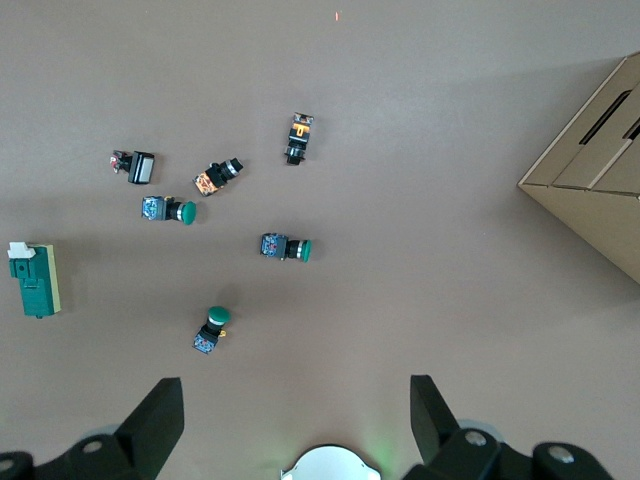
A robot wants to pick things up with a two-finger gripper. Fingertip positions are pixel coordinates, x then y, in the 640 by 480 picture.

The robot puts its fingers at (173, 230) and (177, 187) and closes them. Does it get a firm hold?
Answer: Yes

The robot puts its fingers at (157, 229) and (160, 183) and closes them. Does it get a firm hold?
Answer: Yes

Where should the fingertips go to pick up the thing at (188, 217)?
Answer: [[170, 225], [173, 192]]

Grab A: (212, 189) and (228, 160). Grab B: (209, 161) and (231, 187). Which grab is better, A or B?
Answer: B

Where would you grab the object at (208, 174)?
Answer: [[209, 160], [231, 188]]

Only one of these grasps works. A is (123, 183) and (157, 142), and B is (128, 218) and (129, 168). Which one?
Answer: A

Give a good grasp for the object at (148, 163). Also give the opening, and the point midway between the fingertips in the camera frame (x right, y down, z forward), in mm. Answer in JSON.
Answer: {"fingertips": [[134, 149], [135, 188]], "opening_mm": 63, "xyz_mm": [-304, -118, 623]}

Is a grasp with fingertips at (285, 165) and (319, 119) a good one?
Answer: Yes

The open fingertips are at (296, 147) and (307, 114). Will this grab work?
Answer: No

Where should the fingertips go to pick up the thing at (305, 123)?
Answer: [[284, 137], [314, 144]]

